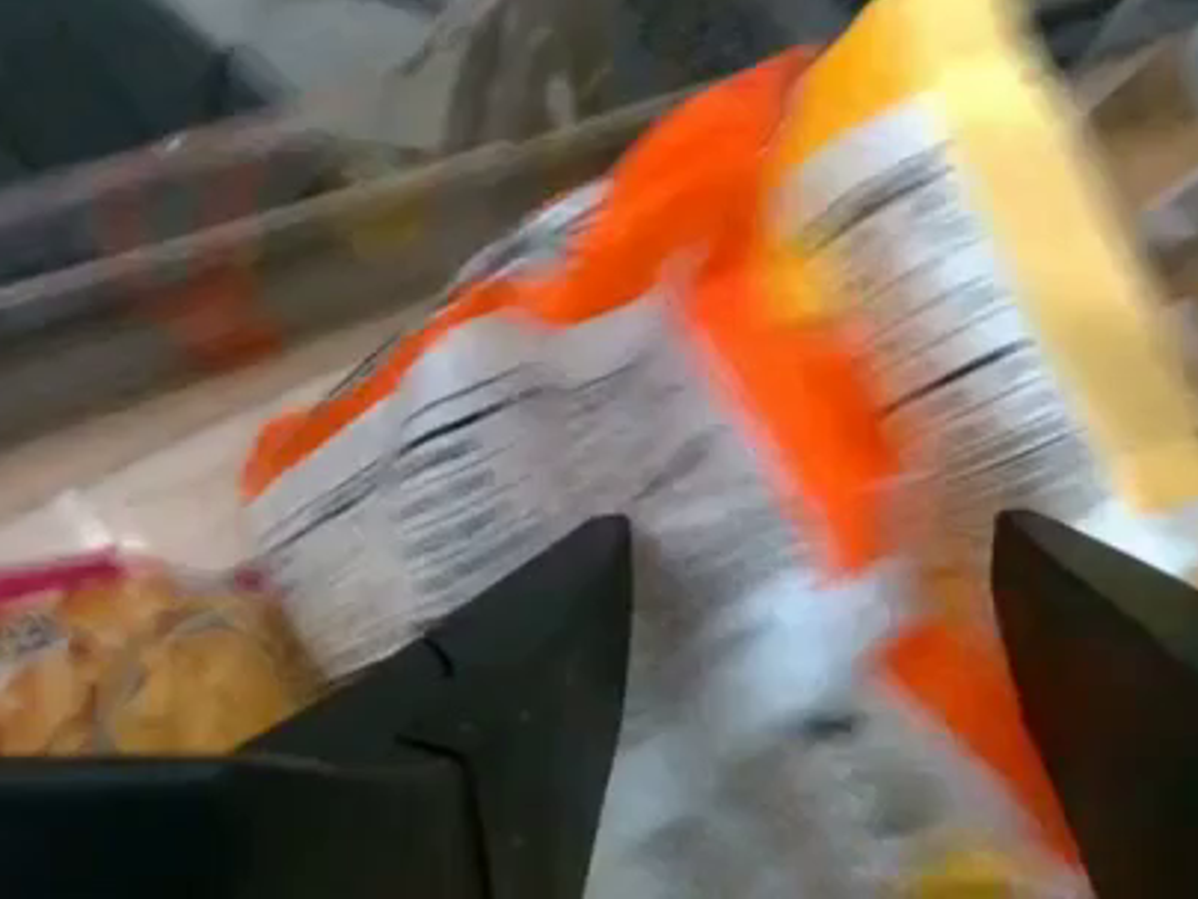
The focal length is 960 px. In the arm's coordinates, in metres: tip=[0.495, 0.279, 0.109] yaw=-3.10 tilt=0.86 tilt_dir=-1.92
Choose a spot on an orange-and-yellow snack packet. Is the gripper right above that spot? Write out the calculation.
Orange-and-yellow snack packet: pixel (799, 396)
Spot straight below the gripper: (805, 542)
Offset right in the picture: about -0.005 m
Offset up in the picture: about 0.013 m
Picture right, in the arm's axes = (cos(yaw), sin(yaw)) = (cos(-3.10), sin(-3.10)) = (-0.999, -0.042)
Picture up, in the arm's axes = (-sin(yaw), cos(yaw)) = (0.042, -0.999)
Move = offset right * picture right + offset up * picture up = -0.005 * (-0.999, -0.042) + 0.013 * (0.042, -0.999) = (0.006, -0.013) m
New position = tip + move = (0.495, 0.279) + (0.006, -0.013) = (0.501, 0.266) m
Distance to move = sqrt(0.006^2 + (-0.013)^2) = 0.014 m
Lined up (within 0.02 m)? 0.014 < 0.02, so yes
